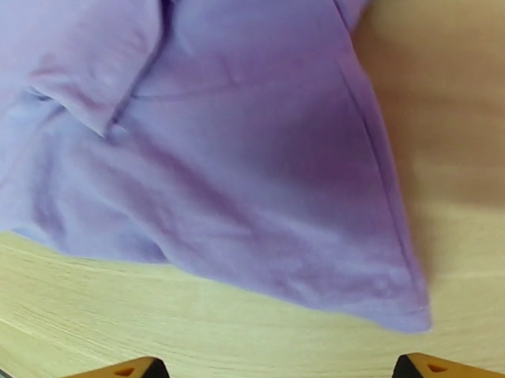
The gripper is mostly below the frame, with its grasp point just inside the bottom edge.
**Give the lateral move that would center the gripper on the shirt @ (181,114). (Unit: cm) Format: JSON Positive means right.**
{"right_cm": -4.7}

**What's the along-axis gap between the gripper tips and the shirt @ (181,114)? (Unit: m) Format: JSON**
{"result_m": 0.095}

